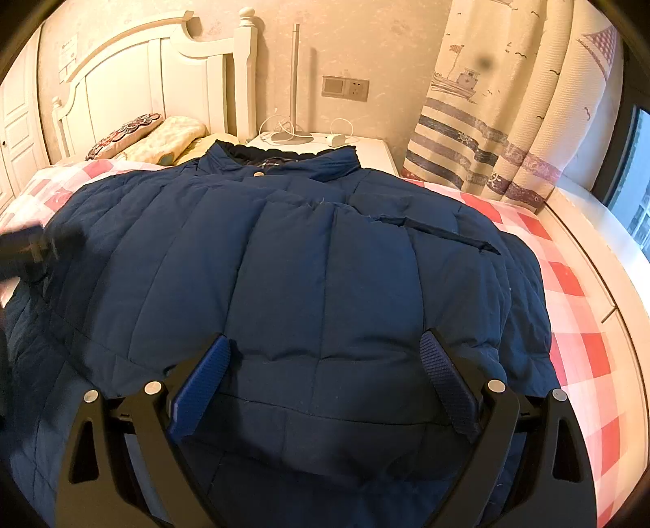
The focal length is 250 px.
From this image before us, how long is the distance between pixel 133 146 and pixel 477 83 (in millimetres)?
1125

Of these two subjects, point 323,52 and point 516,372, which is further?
point 323,52

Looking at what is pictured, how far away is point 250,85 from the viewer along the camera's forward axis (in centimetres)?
75.4

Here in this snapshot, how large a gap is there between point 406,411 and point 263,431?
5.6cm

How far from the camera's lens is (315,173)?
0.791 ft

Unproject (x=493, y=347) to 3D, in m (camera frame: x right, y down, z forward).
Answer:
(0.080, 0.038, 0.096)

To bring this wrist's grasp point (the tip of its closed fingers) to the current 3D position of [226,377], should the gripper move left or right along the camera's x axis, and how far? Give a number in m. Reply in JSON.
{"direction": "left", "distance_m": 0.043}

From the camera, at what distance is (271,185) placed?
0.204 m

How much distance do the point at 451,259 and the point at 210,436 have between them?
14.5cm

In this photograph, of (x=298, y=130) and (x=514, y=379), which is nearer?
(x=514, y=379)

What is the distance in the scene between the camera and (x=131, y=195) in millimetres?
159

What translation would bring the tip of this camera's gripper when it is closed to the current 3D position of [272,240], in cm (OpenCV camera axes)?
(-3.0, -5.1, 0.1)

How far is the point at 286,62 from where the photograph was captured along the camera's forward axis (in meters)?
0.715

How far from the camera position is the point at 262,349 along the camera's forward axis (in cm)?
9.9

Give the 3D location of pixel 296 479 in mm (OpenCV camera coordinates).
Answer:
(-12, 82, 71)

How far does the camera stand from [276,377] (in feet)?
0.301

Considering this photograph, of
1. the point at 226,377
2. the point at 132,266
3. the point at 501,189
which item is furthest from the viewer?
the point at 501,189

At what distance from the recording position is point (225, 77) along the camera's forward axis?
0.726 meters

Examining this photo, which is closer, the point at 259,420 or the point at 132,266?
the point at 259,420

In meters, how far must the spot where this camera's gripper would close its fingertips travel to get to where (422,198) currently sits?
0.134

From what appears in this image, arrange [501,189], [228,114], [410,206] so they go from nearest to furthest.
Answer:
1. [410,206]
2. [501,189]
3. [228,114]

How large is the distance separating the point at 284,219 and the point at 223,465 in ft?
0.420

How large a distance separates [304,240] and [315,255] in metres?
0.011

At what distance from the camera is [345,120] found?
2.896ft

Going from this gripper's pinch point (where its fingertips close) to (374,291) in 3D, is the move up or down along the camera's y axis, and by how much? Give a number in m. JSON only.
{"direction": "up", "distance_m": 0.026}

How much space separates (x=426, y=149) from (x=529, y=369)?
69.4 centimetres

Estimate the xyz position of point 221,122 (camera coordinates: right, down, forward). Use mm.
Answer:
(-446, -615, 864)
